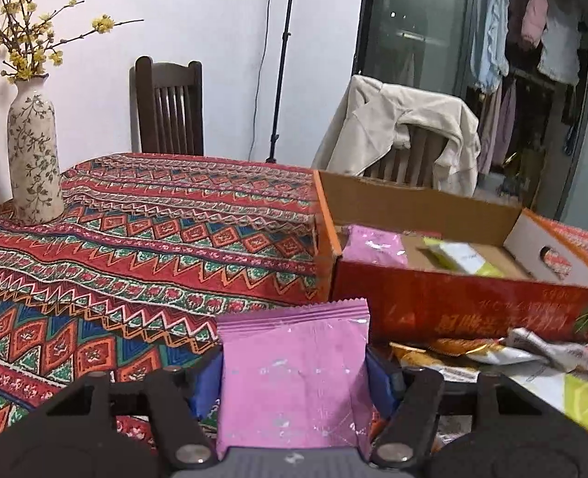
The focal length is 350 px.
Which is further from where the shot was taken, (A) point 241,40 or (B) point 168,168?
(A) point 241,40

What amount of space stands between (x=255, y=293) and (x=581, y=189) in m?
2.752

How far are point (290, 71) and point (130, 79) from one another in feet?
3.762

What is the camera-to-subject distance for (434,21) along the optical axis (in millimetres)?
1676

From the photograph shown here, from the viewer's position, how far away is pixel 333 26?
5.294 feet

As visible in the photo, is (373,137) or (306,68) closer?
(373,137)

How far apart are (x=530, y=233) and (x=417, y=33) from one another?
184.9cm

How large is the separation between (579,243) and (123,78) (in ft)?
3.631

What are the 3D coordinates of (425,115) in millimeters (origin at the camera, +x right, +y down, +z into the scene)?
(457, -441, 1105)

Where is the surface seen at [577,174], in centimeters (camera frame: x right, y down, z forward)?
(205.3, -52.8, 185.8)

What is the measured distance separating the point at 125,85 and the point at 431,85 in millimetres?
1791

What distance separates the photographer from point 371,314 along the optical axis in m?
0.239

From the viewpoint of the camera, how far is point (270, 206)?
1.582ft

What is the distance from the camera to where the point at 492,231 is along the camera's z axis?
455 millimetres

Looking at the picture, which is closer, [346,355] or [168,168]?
[346,355]

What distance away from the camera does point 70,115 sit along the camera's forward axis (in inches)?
21.25

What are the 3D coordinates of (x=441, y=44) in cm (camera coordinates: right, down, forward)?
(88.7, -120.4, 173.1)

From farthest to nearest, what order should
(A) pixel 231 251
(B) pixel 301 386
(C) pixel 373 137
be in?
(C) pixel 373 137
(A) pixel 231 251
(B) pixel 301 386

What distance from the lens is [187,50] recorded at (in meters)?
0.968

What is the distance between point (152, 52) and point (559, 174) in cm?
366.7

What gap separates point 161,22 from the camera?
2.524 ft

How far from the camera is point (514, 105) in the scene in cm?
263.0

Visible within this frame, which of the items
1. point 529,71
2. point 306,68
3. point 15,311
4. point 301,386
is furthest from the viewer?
point 529,71
